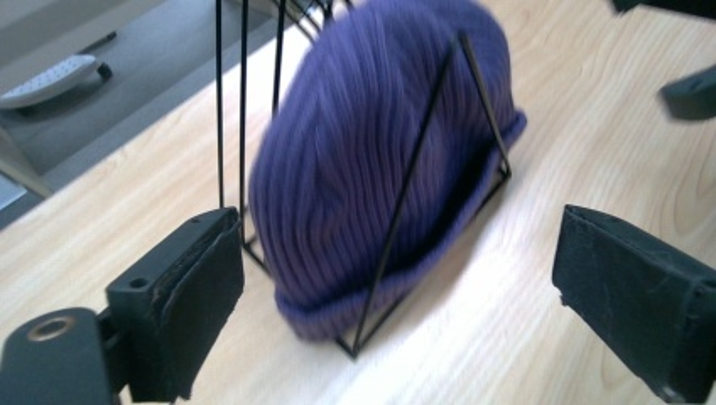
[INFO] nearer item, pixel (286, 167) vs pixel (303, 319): pixel (286, 167)
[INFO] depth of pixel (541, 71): 36.7 cm
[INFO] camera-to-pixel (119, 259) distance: 31.3 cm
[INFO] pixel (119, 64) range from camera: 152.5 cm
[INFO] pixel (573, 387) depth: 21.5 cm
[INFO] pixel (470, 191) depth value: 24.1 cm
